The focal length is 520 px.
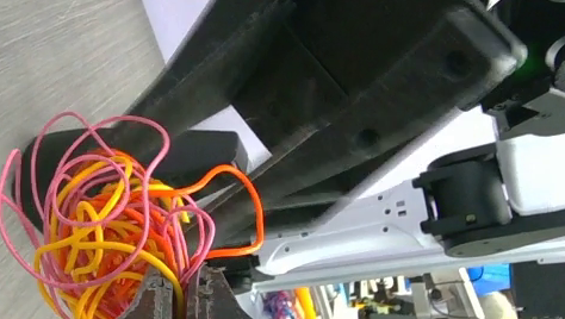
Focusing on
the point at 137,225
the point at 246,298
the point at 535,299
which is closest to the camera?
the point at 137,225

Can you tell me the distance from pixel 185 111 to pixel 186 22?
0.696 meters

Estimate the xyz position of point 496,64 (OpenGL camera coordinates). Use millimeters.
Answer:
(57, 25, -153)

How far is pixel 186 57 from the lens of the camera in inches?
6.66

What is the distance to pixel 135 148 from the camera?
176 millimetres

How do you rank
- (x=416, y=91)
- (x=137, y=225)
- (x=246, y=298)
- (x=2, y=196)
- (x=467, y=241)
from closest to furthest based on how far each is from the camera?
(x=137, y=225) → (x=416, y=91) → (x=2, y=196) → (x=467, y=241) → (x=246, y=298)

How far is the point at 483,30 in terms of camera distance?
156 mm

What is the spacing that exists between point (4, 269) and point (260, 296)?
2.214 ft

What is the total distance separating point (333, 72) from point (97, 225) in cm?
9.1

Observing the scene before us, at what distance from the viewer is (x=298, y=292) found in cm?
114.8

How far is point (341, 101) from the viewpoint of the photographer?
174 mm

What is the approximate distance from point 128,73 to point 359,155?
0.588 metres

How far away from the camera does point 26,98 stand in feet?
1.561

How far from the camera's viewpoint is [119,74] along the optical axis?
669mm

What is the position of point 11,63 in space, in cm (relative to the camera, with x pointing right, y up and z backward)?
(-25.8, 9.3, -46.4)

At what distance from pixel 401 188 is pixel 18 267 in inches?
14.87

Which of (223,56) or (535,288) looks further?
(535,288)

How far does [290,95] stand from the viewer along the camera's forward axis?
187 mm

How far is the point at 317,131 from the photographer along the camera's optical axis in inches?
6.73

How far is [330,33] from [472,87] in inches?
1.85

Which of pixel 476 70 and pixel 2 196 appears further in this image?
pixel 2 196

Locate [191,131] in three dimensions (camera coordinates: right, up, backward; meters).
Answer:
(-0.080, 0.024, -0.445)
